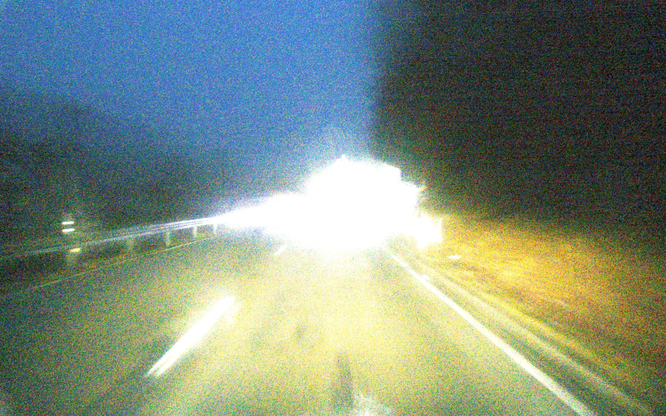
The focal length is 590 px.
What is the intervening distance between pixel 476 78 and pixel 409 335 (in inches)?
746

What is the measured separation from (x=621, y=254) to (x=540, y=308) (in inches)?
76.0

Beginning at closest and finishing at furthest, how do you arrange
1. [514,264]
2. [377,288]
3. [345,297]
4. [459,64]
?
[345,297] < [377,288] < [514,264] < [459,64]

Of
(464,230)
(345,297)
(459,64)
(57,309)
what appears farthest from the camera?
(459,64)

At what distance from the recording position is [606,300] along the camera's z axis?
7.54 metres

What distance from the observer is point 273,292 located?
961 centimetres

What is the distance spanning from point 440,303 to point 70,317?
513cm

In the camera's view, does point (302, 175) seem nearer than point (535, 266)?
No

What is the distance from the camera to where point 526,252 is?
1169 centimetres

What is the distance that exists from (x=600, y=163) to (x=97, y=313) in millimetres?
13000

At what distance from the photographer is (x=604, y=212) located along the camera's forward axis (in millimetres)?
11076

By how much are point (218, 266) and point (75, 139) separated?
15.6 metres

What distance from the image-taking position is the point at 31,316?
25.7ft

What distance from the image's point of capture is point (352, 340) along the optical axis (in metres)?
6.59

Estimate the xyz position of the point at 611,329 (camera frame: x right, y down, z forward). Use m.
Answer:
(3.08, 1.29, 6.54)

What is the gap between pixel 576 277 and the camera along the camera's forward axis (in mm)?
8965

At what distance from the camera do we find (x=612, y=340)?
591cm

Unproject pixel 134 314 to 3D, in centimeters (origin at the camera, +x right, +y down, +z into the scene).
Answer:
(-266, 135, 799)

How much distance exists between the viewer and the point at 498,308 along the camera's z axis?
8.05m

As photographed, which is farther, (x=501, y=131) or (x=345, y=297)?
(x=501, y=131)

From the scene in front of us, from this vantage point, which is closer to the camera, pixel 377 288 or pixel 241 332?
pixel 241 332

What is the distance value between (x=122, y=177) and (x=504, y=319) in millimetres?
55763

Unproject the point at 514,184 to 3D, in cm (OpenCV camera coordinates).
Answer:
(645, -79, 2102)
